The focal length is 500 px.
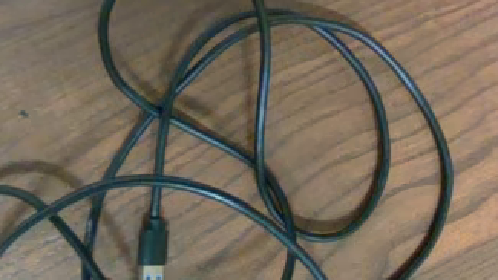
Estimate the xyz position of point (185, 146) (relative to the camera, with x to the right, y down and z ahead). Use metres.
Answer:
(-0.032, 0.003, 0.253)

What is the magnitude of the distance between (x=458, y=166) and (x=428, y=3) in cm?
9.2

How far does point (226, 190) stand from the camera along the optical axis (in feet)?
0.834

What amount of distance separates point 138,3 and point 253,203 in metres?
0.119

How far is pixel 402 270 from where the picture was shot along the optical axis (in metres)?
0.268

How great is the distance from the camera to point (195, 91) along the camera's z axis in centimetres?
25.9

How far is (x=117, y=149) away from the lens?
0.245 metres

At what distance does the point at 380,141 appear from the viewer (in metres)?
0.276

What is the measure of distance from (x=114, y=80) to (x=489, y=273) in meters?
0.223

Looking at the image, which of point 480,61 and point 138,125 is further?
point 480,61

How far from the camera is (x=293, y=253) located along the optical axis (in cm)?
23.7

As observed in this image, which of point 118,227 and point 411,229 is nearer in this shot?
point 118,227

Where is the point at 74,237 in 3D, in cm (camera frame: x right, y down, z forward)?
(-8.3, 4.6, 22.5)

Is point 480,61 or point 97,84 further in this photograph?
point 480,61

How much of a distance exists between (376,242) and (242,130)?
0.091 m

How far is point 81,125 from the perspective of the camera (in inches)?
9.54

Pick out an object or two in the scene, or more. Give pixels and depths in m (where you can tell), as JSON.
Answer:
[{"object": "silver-tipped black plug", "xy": [154, 253], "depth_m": 0.237}, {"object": "thin black rubbery cords", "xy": [161, 113]}]

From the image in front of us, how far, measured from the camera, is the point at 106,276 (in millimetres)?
234
